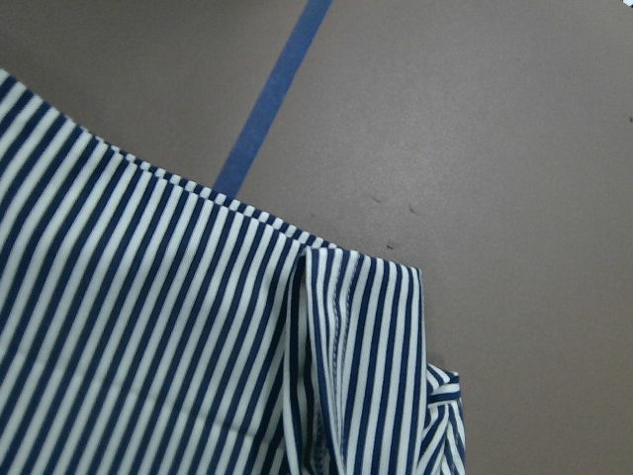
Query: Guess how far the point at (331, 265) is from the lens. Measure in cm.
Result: 17.9 centimeters.
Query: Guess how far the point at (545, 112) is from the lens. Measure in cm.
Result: 24.3 centimeters.
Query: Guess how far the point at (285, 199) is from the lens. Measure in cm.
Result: 18.6 centimeters.
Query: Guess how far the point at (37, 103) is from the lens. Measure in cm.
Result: 16.0 centimeters.
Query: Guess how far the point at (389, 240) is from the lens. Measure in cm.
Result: 19.7 centimeters.
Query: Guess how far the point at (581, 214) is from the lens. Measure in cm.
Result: 23.6 centimeters.
